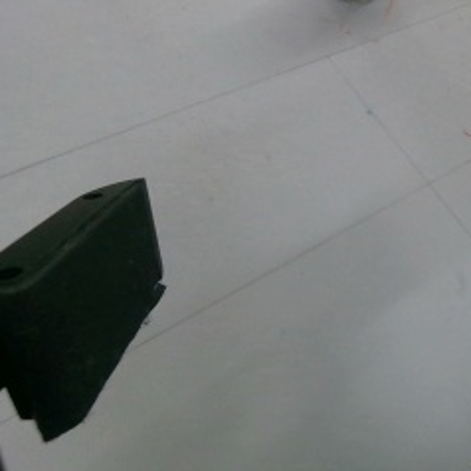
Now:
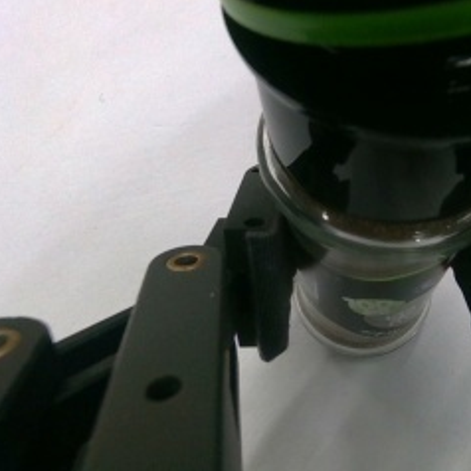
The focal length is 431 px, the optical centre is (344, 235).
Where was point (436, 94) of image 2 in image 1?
out of view
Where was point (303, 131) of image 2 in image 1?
out of view
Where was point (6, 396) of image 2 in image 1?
on the gripper
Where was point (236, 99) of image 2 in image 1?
out of view
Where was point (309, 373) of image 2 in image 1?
out of view
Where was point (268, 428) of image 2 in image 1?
out of view
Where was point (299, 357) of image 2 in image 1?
out of view
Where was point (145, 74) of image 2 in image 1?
out of view
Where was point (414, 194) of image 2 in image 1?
out of view
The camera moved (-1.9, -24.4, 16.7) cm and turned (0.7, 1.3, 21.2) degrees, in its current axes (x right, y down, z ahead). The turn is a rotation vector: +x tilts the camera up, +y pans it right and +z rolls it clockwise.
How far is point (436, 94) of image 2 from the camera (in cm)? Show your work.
In image 1: out of view, so can't triangulate
Estimated depth ≈ 3.8 cm
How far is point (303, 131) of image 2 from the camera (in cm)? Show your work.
In image 1: out of view, so can't triangulate
Estimated depth ≈ 4.5 cm
